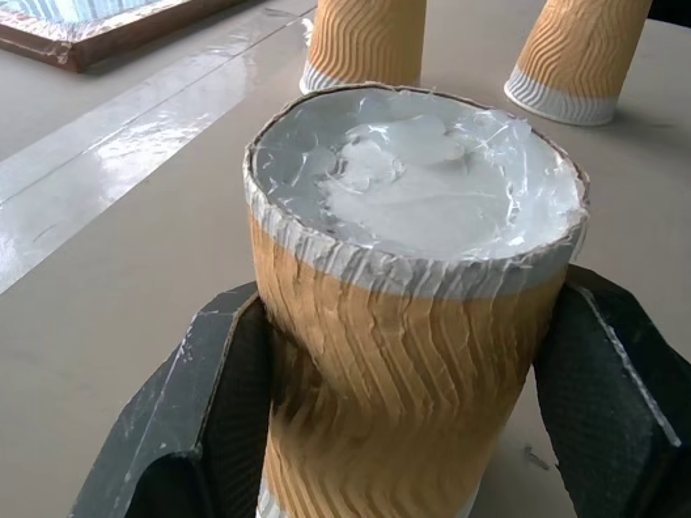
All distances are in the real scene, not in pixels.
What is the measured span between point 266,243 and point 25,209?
0.174 metres

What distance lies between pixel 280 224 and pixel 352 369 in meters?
0.024

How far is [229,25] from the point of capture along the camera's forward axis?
0.403 m

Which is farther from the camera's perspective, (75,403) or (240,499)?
(75,403)

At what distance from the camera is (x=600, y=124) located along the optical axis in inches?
13.06

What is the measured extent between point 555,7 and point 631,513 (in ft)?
1.023

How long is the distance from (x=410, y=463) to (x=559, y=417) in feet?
0.083

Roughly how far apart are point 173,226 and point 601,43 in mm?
259

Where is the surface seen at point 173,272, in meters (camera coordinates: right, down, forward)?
(-0.063, 0.005, 0.189)

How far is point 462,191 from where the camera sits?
9.2cm

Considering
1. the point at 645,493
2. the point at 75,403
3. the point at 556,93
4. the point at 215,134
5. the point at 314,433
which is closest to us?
the point at 645,493

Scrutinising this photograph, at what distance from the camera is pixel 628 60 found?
1.023ft

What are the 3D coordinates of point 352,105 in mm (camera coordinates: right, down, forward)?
(2, -32, 107)

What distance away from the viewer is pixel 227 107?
0.297m

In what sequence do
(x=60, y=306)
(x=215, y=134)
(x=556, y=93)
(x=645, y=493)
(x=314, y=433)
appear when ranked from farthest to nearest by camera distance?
(x=556, y=93) > (x=215, y=134) > (x=60, y=306) > (x=314, y=433) > (x=645, y=493)

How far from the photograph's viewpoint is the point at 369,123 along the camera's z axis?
4.13 inches

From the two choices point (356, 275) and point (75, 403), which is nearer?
point (356, 275)

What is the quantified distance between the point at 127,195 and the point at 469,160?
17.0 cm

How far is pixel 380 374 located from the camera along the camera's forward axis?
7.3 centimetres

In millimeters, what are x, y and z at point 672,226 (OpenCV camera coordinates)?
(159, -16, 249)

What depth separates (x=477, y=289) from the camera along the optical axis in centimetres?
6.7

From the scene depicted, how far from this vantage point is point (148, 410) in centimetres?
6.5

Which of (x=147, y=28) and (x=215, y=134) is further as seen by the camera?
(x=147, y=28)
